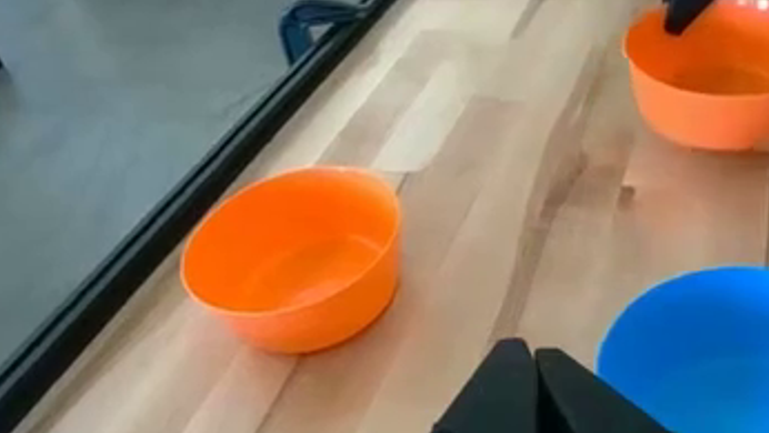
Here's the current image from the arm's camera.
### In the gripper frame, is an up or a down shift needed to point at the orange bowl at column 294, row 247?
Down.

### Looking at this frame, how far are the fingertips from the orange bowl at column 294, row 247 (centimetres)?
Roughly 35.2 centimetres.

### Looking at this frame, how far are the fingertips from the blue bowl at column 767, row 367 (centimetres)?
Roughly 24.4 centimetres.

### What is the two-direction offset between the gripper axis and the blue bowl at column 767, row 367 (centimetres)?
Right: 11.9 centimetres, then down: 10.2 centimetres.

